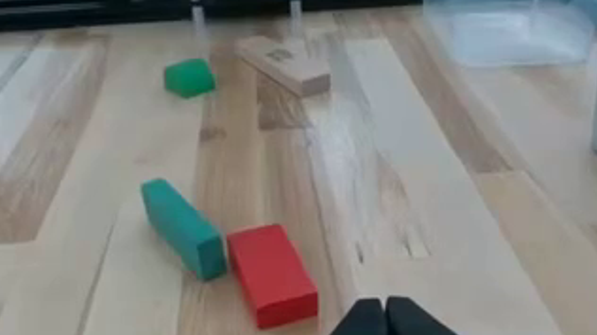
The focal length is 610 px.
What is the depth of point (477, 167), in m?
0.401
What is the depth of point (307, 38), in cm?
61.9
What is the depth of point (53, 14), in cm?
66.5
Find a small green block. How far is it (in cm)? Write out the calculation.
Location: (189, 82)
Opposite edges: (164, 85), (210, 72)
Apparent size = √((210 - 164)² + (85 - 72)²) = 48 px
Actual size ≈ 4.0 cm
Distance = focal length × actual size / apparent size = 610 × 4.0 / 48 = 50.8 cm
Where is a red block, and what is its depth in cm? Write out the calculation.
Location: (265, 258)
Opposite edges: (243, 288), (302, 262)
Apparent size = √((302 - 243)² + (288 - 262)²) = 64 px
Actual size ≈ 3.2 cm
Distance = focal length × actual size / apparent size = 610 × 3.2 / 64 = 30.5 cm
